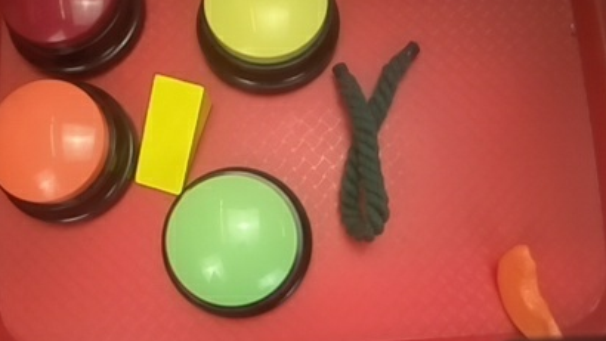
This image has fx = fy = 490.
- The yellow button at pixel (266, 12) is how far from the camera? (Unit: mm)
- Estimated at 275 millimetres.
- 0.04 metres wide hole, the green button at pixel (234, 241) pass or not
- no
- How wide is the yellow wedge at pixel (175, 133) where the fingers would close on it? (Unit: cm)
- I'd put it at 3.2 centimetres.
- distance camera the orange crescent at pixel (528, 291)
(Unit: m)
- The orange crescent at pixel (528, 291) sits about 0.288 metres away.
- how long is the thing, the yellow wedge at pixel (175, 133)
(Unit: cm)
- 6.5 centimetres end to end.
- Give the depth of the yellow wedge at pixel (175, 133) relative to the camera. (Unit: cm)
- I'd say 28.7 centimetres.
